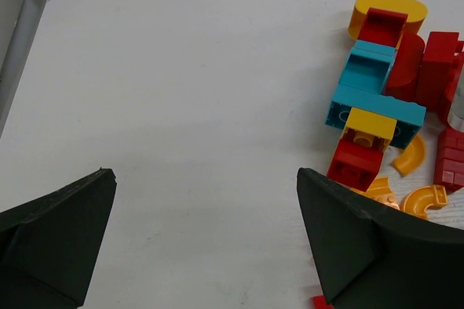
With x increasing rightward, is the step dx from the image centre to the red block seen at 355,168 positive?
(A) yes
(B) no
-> A
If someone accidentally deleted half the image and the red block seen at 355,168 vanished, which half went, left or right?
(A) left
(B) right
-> B
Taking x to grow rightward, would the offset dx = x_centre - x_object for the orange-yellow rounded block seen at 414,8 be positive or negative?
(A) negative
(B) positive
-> A
